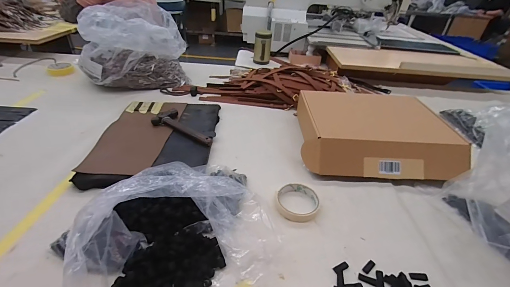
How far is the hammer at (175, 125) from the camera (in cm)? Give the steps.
Edges: (151, 119), (212, 142)
Actual size parallel to the image plane ≈ 17.3 cm
Size in pixels = √((212 - 151)² + (142 - 119)²) = 65 px
Focal length ≈ 250 px
Distance from the camera = focal length × actual size / size in pixels = 250 × 17.3 / 65 = 66.5 cm
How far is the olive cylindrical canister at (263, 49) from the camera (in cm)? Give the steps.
Edges: (264, 30), (260, 64)
Actual size parallel to the image plane ≈ 17.0 cm
Size in pixels = √((264 - 260)² + (64 - 30)²) = 34 px
Distance from the camera = focal length × actual size / size in pixels = 250 × 17.0 / 34 = 125.0 cm
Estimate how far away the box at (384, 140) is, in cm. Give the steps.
Edges: (301, 133), (469, 142)
Actual size parallel to the image plane ≈ 44.6 cm
Size in pixels = √((469 - 301)² + (142 - 133)²) = 168 px
Distance from the camera = focal length × actual size / size in pixels = 250 × 44.6 / 168 = 66.4 cm
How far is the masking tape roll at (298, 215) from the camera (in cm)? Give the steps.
Edges: (275, 202), (319, 202)
Actual size parallel to the image plane ≈ 8.8 cm
Size in pixels = 319 - 275 = 44 px
Distance from the camera = focal length × actual size / size in pixels = 250 × 8.8 / 44 = 50.0 cm
